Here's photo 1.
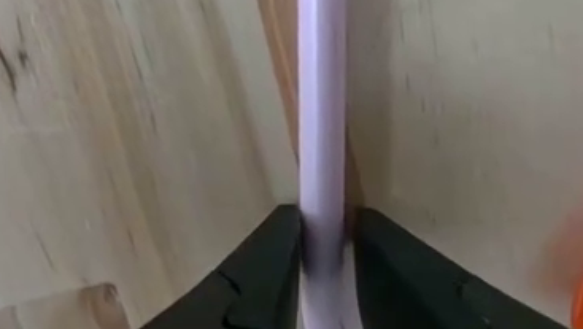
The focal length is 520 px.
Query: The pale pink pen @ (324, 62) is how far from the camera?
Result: 3.8in, roughly.
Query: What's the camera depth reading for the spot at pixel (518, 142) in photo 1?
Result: It's about 4.3in away.
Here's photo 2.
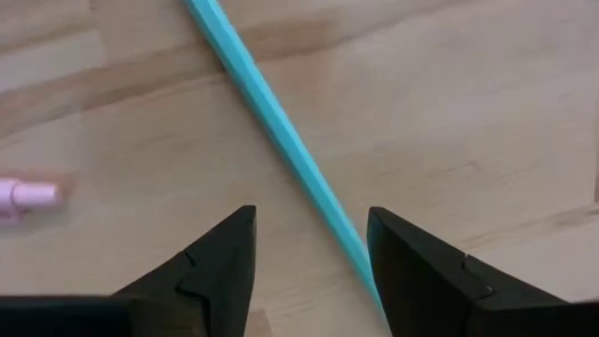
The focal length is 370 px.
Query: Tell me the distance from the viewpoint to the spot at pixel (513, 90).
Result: Looks like 4.7in.
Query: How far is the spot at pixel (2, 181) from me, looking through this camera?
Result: The depth is 4.0in.
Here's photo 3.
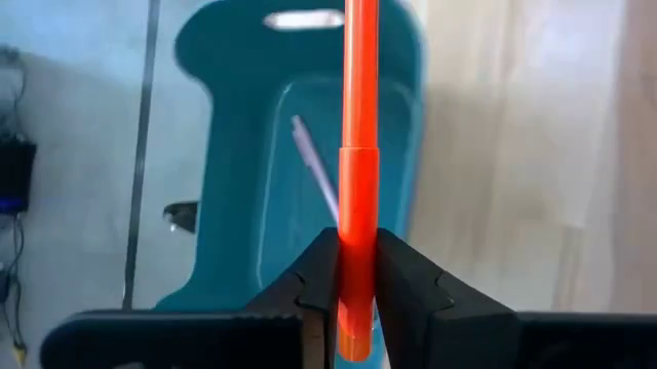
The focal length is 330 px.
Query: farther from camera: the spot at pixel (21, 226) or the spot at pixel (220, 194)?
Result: I think the spot at pixel (21, 226).
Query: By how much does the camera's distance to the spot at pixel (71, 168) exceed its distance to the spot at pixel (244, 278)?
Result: Estimated 66.7in.
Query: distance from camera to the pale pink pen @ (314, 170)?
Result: I'd say 12.8in.
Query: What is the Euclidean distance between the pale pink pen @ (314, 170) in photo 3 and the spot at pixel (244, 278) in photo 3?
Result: Around 5.2in, point to point.
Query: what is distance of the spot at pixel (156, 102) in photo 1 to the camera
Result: About 4.0in.
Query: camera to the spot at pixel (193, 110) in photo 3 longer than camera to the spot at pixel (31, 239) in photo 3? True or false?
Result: False.
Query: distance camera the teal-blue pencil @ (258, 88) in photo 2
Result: Close to 4.1in.
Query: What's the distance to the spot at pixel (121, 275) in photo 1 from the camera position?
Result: Approximately 4.3in.
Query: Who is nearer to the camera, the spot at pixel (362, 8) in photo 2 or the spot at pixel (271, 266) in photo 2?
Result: It looks like the spot at pixel (362, 8) in photo 2 is nearer.
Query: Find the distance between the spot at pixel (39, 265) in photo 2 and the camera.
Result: Roughly 4.5in.
